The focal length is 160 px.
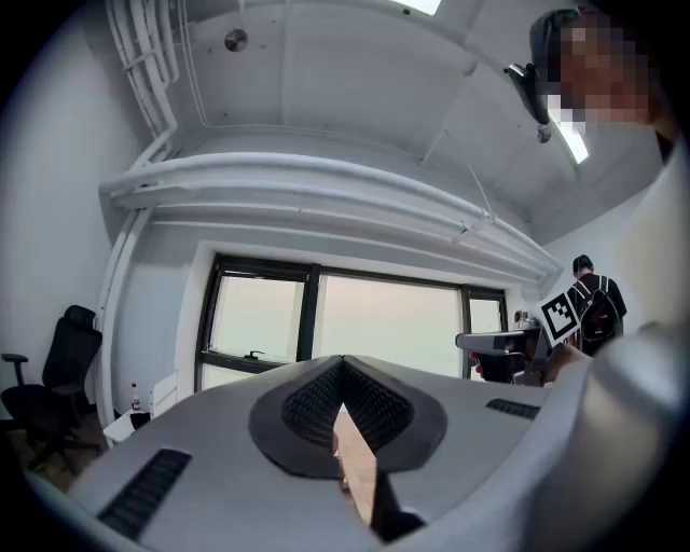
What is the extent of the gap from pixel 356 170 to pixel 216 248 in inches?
49.86

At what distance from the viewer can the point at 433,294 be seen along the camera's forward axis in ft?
5.321

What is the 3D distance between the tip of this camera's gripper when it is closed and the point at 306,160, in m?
0.897

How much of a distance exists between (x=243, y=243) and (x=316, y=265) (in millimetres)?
611

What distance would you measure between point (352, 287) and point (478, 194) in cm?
237.7

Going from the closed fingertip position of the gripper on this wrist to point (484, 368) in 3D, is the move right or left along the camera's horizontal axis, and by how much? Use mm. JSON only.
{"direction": "right", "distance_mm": 243}

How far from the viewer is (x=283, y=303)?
4.382 feet

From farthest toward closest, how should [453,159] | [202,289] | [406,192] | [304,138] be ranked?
[453,159] → [304,138] → [202,289] → [406,192]

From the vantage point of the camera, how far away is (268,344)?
122.7 cm

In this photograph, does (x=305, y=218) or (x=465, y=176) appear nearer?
(x=305, y=218)

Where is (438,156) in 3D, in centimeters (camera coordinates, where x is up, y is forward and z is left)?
(153.0, 162.8, -120.9)

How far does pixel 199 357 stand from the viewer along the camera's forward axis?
99.7cm

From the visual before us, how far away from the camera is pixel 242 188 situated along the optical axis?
0.834m

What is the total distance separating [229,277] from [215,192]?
0.759 meters

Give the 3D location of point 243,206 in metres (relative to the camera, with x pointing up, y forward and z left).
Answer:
(0.504, 1.010, 0.719)

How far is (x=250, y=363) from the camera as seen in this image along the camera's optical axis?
1093 mm

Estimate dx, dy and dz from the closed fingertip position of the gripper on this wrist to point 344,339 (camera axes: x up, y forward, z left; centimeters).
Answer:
(-48.5, 123.5, -0.1)

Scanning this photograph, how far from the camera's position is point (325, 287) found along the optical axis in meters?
1.445

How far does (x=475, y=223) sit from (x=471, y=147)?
155.2 centimetres

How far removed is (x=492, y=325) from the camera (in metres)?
1.623

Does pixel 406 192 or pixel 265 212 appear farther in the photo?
pixel 265 212

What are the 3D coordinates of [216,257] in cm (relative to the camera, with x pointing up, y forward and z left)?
(17.5, 124.9, 114.7)

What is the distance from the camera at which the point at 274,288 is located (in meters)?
1.348

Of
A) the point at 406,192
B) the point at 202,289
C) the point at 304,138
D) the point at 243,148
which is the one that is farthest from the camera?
the point at 304,138

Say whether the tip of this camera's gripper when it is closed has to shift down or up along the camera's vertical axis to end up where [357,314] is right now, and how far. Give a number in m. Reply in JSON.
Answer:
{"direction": "down", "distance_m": 0.285}

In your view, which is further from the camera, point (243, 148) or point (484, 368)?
point (243, 148)

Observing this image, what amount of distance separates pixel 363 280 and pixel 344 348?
0.640 metres
